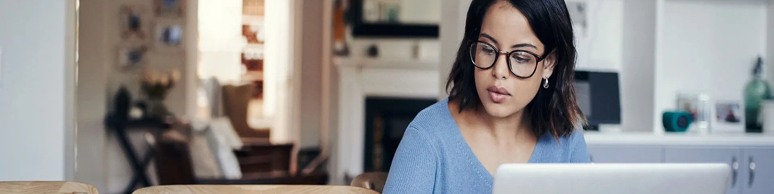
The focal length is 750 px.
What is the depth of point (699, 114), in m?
3.29
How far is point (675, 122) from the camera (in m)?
3.12
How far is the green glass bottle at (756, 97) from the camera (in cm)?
339.6
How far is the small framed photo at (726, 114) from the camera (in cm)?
332.2
